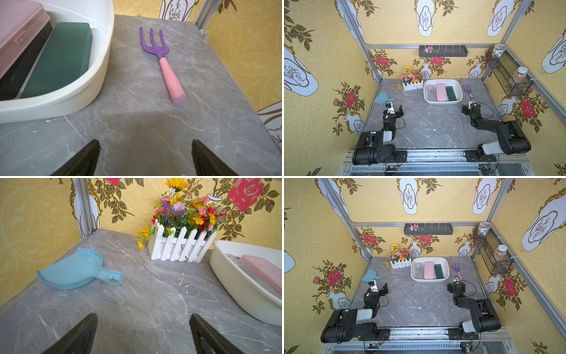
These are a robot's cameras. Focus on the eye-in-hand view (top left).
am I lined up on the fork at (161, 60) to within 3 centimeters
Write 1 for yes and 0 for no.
0
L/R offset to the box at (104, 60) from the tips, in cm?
4.9 centimeters to the left
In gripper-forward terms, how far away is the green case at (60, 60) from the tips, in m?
roughly 0.109 meters
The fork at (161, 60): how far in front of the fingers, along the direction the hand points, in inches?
roughly 6.7 inches
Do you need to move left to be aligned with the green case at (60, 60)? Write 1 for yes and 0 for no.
1
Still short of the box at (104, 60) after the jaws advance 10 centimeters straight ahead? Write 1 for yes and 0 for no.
0
